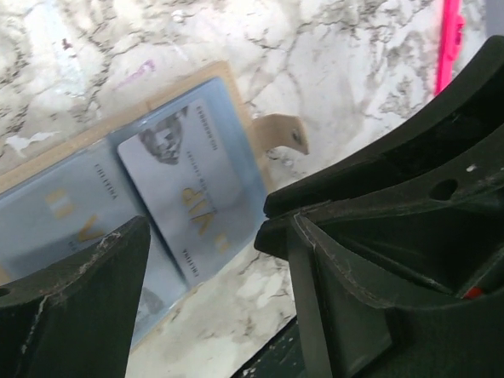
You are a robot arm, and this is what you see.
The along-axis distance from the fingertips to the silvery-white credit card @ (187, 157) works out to 4.9 cm.
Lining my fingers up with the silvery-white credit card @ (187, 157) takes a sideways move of 1.8 cm to the left.
